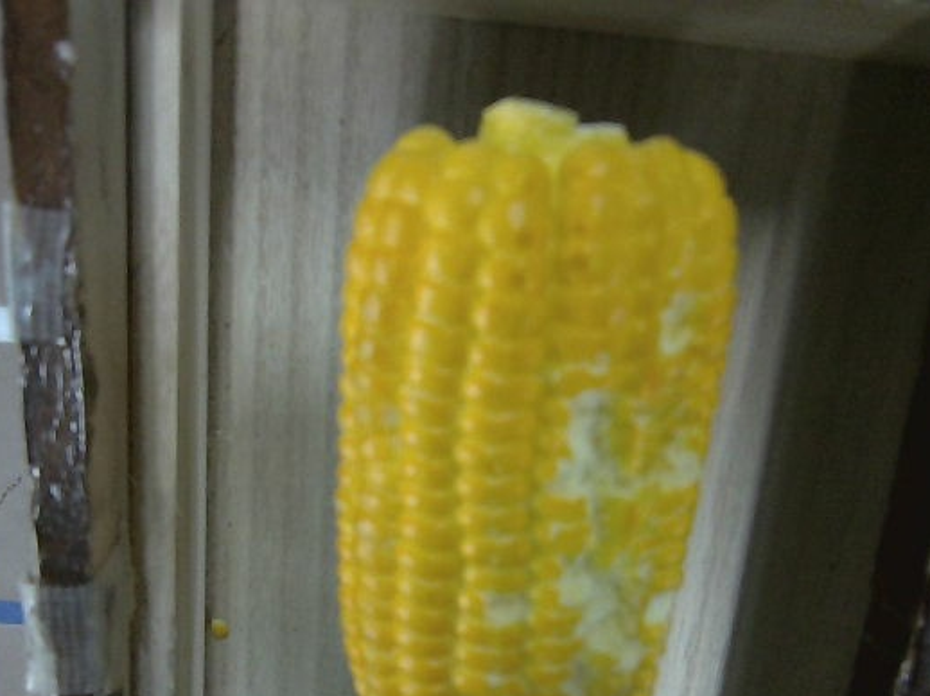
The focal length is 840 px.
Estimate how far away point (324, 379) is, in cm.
19.2
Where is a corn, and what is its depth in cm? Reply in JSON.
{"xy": [539, 309], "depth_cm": 9.4}
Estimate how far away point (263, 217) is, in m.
0.180
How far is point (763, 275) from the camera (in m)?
0.193
